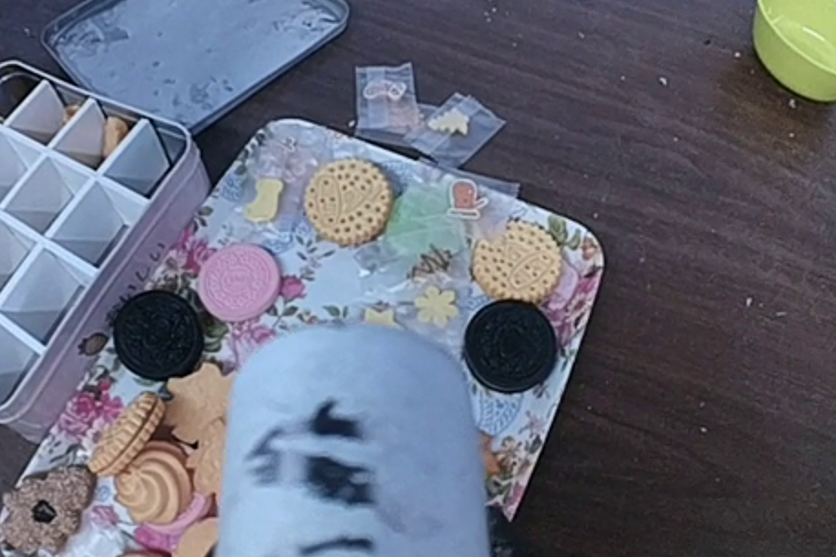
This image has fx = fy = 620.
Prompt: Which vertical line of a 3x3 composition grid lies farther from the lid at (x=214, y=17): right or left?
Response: Right

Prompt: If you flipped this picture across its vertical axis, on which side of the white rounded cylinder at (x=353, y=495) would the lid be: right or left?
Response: Right

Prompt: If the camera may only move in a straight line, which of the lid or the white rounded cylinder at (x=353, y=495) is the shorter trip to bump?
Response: The white rounded cylinder

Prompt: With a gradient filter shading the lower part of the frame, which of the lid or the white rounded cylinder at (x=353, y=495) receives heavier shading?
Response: The white rounded cylinder

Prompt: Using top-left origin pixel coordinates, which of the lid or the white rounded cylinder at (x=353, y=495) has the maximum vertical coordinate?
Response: The white rounded cylinder

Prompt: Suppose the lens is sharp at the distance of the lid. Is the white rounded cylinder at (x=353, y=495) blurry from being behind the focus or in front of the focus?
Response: In front of the focus

